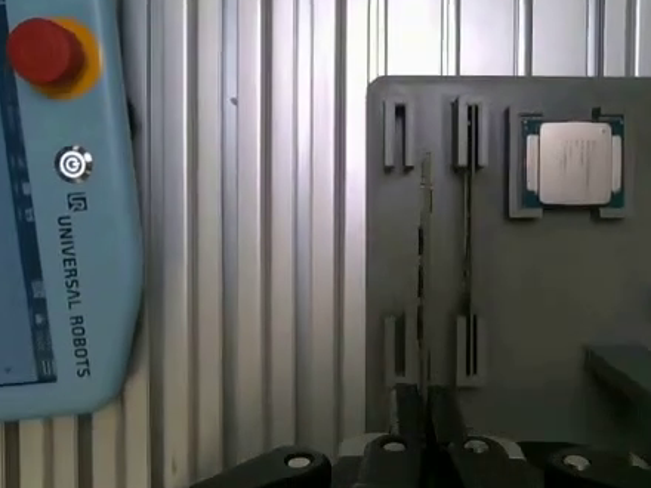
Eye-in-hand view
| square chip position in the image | (571, 164) |
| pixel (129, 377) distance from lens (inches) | 13 |
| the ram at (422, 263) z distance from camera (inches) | 12 |
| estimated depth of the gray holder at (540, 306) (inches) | 12 |
